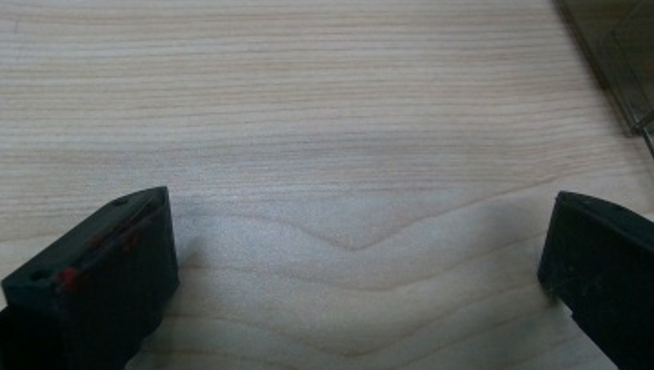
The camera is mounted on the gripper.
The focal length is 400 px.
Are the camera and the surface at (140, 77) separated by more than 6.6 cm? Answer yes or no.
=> Yes
